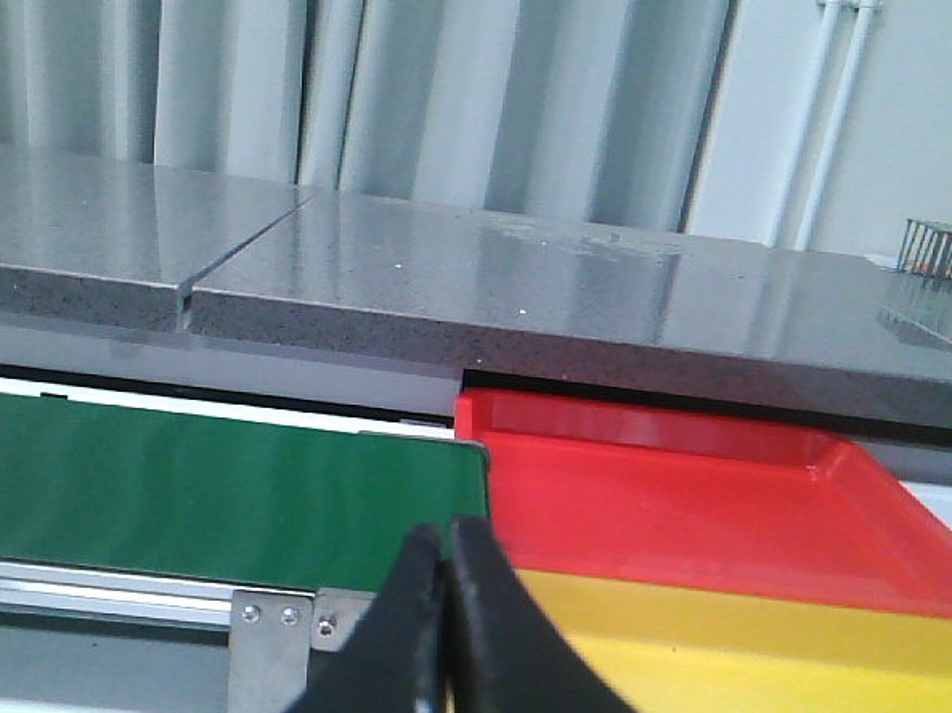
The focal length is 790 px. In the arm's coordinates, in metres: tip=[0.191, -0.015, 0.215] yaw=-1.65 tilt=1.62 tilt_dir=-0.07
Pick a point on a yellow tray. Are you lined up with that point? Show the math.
Yellow tray: at (768, 675)
Spot straight below the gripper: below the picture
Offset right in the picture ≈ 0.176 m
Offset up in the picture ≈ 0.241 m
Picture right, in the arm's axes = (cos(yaw), sin(yaw)) = (cos(-1.65), sin(-1.65)) = (-0.079, -0.997)
Picture up, in the arm's axes = (-sin(yaw), cos(yaw)) = (0.997, -0.079)
Move = offset right × picture right + offset up × picture up = 0.176 × (-0.079, -0.997) + 0.241 × (0.997, -0.079) = (0.226, -0.195) m
New position = tip + move = (0.191, -0.015) + (0.226, -0.195) = (0.417, -0.210) m
Distance to move = √(0.226² + (-0.195)²) = 0.298 m
Lined up (within 0.02 m)? 0.298 ≥ 0.02, so no
